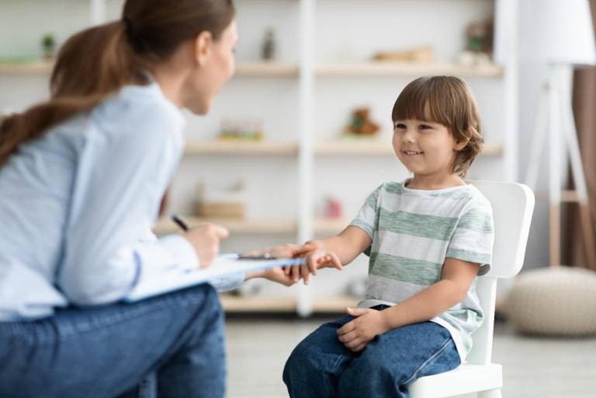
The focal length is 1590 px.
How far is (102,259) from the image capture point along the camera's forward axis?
220 centimetres

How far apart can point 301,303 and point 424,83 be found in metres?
4.71

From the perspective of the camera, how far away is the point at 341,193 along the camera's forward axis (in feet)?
26.8

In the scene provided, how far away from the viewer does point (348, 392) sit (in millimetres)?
2756

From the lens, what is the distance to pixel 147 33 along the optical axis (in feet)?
8.37

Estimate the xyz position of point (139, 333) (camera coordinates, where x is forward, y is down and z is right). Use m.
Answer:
(2.34, 0.20, -0.23)

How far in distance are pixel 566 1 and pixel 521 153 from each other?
149 cm

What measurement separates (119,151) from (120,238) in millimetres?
128

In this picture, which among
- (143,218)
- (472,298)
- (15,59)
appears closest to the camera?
(143,218)

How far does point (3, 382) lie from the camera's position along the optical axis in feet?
7.33

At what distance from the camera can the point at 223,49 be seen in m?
2.70

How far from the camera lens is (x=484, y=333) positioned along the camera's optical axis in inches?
122

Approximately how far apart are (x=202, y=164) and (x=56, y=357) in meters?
5.94

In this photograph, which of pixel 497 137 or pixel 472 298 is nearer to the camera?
pixel 472 298

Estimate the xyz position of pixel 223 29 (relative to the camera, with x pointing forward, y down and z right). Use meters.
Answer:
(2.68, -0.28, -0.13)

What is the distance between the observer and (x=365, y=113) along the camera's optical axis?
7.92m

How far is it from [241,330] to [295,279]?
423 centimetres

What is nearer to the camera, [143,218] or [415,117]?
[143,218]

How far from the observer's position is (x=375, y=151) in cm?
774

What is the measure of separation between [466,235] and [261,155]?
5253 mm

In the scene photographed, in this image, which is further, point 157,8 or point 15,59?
point 15,59

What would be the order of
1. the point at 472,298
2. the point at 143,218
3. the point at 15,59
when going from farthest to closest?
the point at 15,59 → the point at 472,298 → the point at 143,218

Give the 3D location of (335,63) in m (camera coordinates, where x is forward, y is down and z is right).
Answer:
(7.94, -0.68, 0.19)
